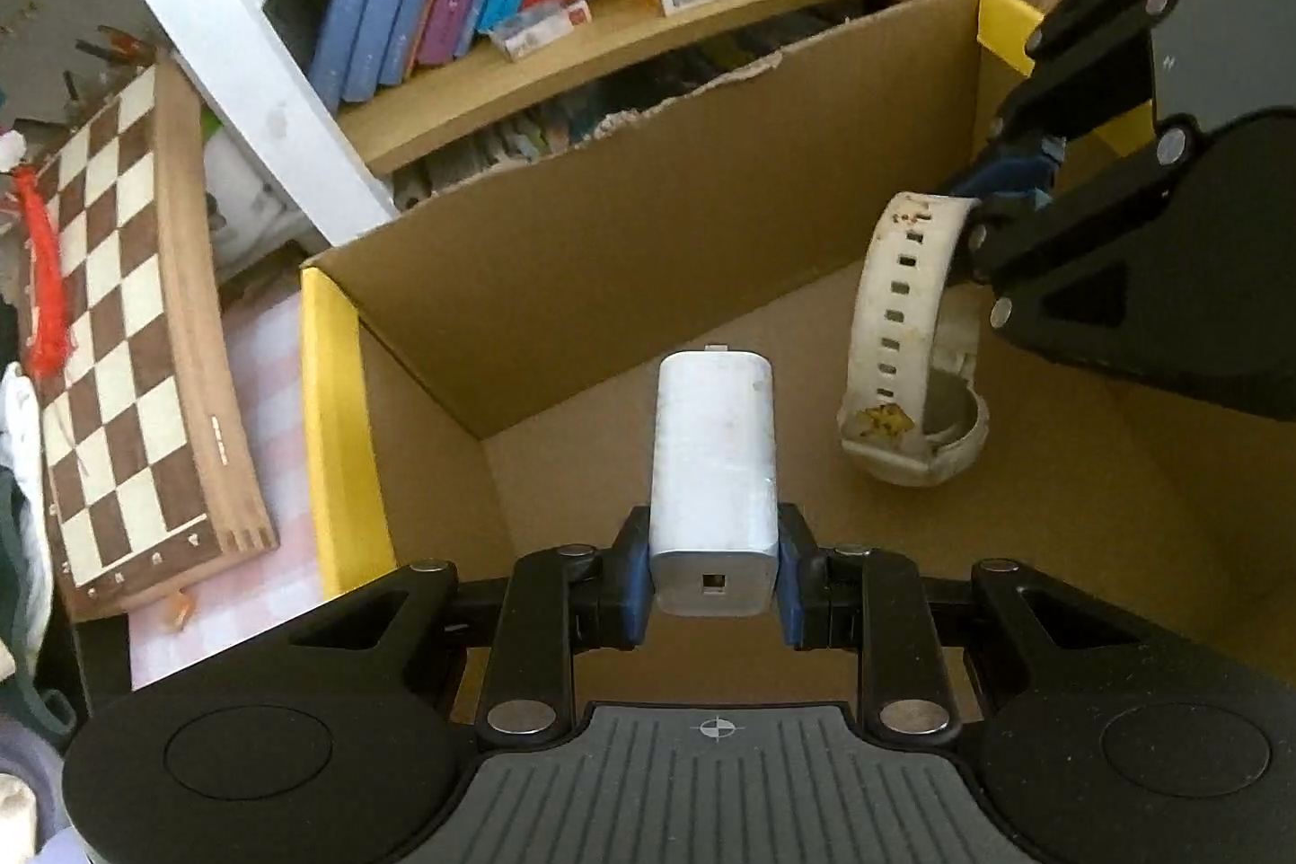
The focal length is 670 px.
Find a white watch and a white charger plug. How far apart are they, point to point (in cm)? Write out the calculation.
White watch: at (893, 350), depth ≈ 15.7 cm
White charger plug: at (713, 457), depth ≈ 13.0 cm
Gap in the image plane ≈ 4.8 cm
Depth gap = 15.7 - 13.0 = 2.7 cm
Total distance = sqrt(gap in the image plane^2 + depth gap^2) = sqrt(4.8^2 + 2.7^2) = 5.5 cm
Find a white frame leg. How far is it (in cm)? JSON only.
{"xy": [207, 0], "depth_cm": 19.9}
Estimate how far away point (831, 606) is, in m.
0.096
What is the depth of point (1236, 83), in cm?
8.0
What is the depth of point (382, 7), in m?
0.314
